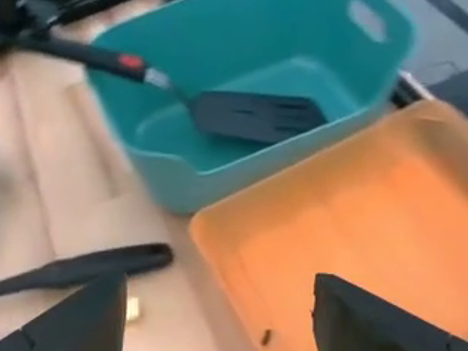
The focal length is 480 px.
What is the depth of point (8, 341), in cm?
7.0
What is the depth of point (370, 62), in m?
0.47
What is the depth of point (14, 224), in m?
0.51
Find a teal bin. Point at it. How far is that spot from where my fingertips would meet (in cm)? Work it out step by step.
Where the fingertips would meet: at (227, 293), depth ≈ 10.9 cm
Teal bin: at (292, 31), depth ≈ 53.5 cm
Ahead = object depth − fingertip depth = 53.5 − 10.9 = 42.6 cm
Right of the fingertips ≈ 11.4 cm
Down from the fingertips ≈ -21.9 cm
Distance = √(ahead² + right² + down²) = √(42.6² + 11.4² + (-21.9)²) = 49.2 cm
